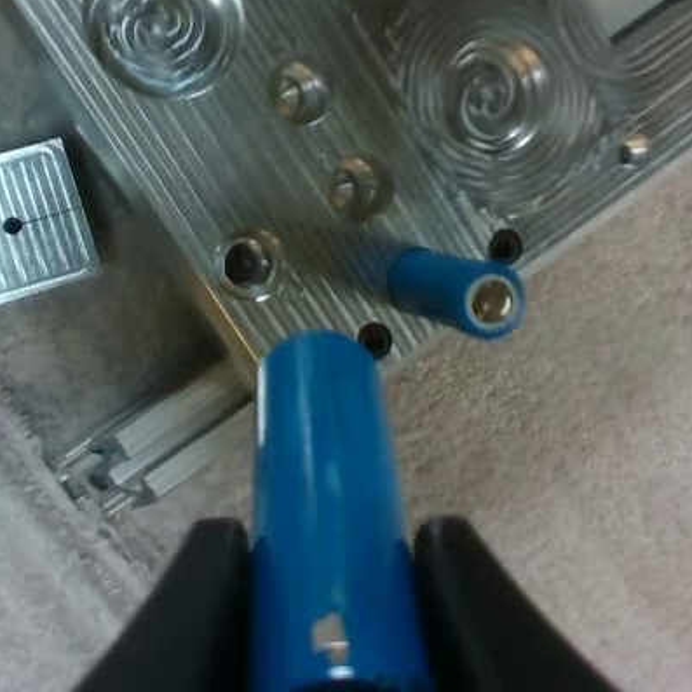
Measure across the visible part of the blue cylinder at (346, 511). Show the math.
True span ≈ 1.5 cm
Opposite edges: (254, 513), (401, 511)
Apparent span = √((401 - 254)² + (513 - 511)²) = 147 px
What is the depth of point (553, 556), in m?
0.375
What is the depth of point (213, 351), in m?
0.335
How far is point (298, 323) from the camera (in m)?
0.284
